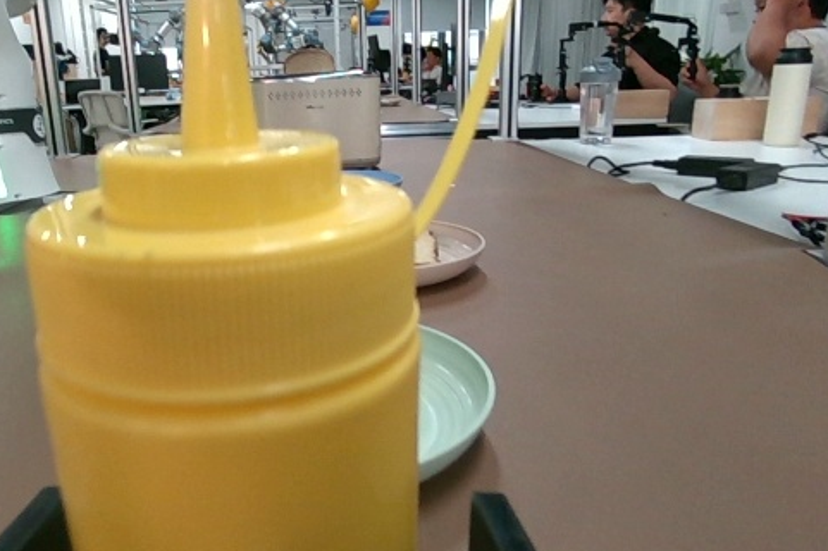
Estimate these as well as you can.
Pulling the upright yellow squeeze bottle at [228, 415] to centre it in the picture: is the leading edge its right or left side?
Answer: Right.
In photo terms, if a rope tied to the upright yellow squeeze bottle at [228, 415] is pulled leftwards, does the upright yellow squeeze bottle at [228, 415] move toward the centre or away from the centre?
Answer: Away from the centre.
